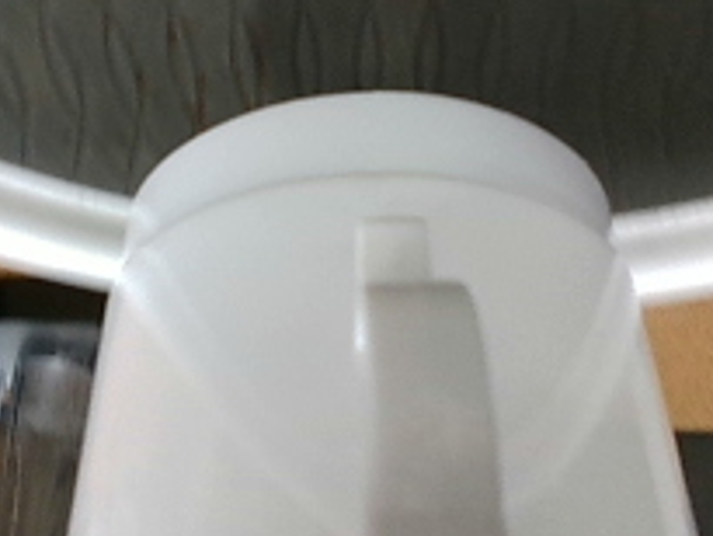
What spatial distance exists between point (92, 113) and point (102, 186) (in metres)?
0.02

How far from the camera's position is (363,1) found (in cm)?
15.9

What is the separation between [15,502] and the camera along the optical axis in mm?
541

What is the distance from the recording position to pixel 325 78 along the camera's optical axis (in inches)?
6.84

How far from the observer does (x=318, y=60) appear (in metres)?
0.17

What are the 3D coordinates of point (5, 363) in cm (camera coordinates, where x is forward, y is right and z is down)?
(56.6, -18.8, 5.1)

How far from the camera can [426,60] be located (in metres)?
0.17

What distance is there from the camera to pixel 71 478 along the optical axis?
547 millimetres

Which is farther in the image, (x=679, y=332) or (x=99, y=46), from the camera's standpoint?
(x=679, y=332)

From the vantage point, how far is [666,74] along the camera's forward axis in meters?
0.17

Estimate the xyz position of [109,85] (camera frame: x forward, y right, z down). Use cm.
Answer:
(17.5, -4.1, -3.1)

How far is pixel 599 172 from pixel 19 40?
104 millimetres

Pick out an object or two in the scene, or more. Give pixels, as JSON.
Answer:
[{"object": "cup", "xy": [259, 363]}]

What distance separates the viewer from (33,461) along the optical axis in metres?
0.55

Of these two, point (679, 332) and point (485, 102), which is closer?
point (485, 102)

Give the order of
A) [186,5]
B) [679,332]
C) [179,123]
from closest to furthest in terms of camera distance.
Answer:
[186,5] < [179,123] < [679,332]

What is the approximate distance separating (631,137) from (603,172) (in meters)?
0.01

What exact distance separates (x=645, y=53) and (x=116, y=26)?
0.273 ft
